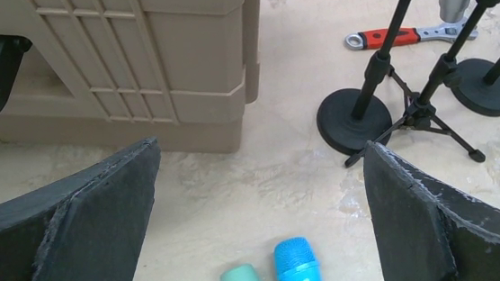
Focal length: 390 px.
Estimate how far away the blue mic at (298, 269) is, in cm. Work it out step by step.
Real span: about 4.5 cm
Edges: (276, 273), (318, 266)
Span in pixels = sqrt((318 - 276)^2 + (273 - 266)^2) = 43 px
Distance from the camera = focal length * real span / span in pixels = 390 * 4.5 / 43 = 40.8 cm
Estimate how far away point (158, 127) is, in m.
0.45
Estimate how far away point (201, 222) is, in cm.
46.5
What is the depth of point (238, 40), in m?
0.24
